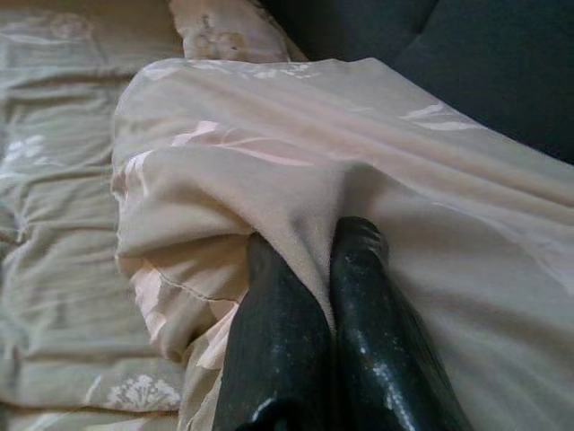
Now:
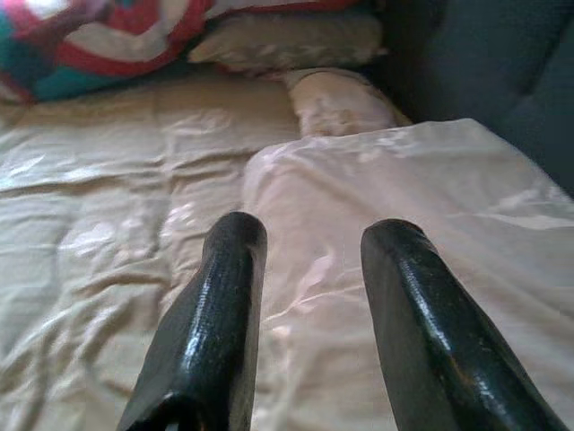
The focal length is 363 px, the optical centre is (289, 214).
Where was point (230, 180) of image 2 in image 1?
[95, 108]
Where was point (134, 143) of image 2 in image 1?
out of view
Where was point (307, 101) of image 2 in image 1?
[190, 18]
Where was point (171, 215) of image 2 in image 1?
[10, 151]
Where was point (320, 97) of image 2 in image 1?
[206, 14]
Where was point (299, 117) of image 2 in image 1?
[181, 36]
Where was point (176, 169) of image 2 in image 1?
[12, 89]
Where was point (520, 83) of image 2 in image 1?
[416, 21]
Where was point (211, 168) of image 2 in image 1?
[66, 91]
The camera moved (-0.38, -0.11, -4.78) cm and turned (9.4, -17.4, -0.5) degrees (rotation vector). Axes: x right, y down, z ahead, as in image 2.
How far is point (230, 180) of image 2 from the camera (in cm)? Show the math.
Same point in image 1: (95, 108)
Lens distortion: small
Corrected for the turn = (95, 108) rotated by (-9.4, 17.4, 0.5) degrees = (225, 177)
Parallax in x = 225 - 230 = -5 px, too small to triangulate
Depth ≈ 62.4 cm
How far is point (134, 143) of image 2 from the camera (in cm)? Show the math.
Same point in image 1: out of view, so can't triangulate
Depth ≈ 69.3 cm
